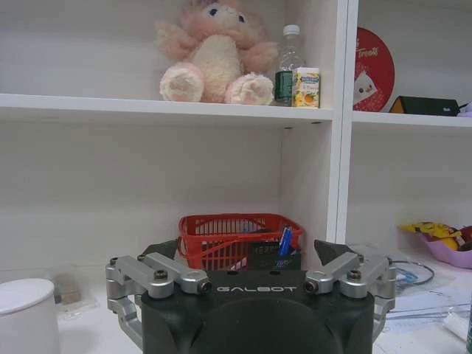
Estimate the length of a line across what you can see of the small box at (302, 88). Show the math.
Real size ≈ 4.8 cm
Edge pixels: (292, 88), (318, 88)
Size in the image = 318 - 292 = 26 px
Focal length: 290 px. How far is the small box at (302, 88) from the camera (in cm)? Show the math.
Depth = focal length × real size / size in the image = 290 × 4.8 / 26 = 53.5 cm
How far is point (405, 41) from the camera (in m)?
0.765
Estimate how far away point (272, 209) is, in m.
0.741
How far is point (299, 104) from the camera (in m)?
0.527
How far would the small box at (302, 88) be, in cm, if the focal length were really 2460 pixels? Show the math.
Depth = focal length × real size / size in the image = 2460 × 4.8 / 26 = 454.2 cm
